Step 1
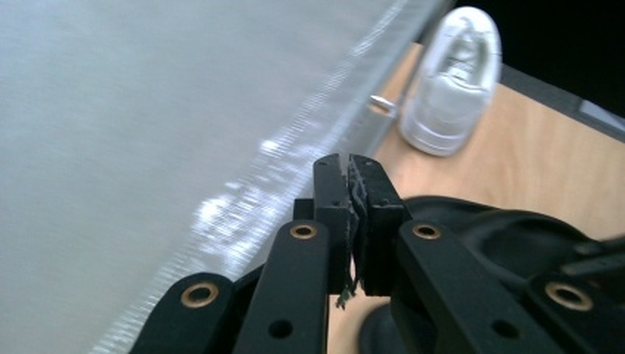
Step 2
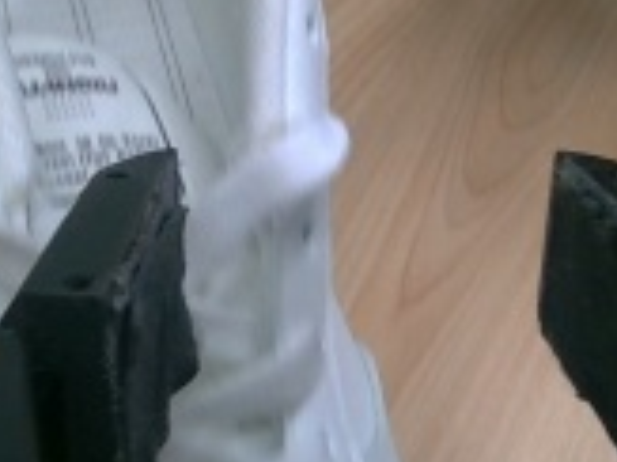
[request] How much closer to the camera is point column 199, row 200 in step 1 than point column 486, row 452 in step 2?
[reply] 7.5 cm.
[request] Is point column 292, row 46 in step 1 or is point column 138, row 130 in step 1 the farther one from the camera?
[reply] Point column 292, row 46 in step 1.
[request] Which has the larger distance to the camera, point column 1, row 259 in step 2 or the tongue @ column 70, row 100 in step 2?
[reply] The tongue @ column 70, row 100 in step 2.
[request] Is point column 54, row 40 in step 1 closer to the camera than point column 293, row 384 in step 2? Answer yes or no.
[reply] No.
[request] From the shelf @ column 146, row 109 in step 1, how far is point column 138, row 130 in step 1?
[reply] 1.3 cm.
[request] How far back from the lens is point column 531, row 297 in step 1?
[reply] 5.7 cm.
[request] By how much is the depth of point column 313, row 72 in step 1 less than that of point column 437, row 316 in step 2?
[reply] 4.3 cm.
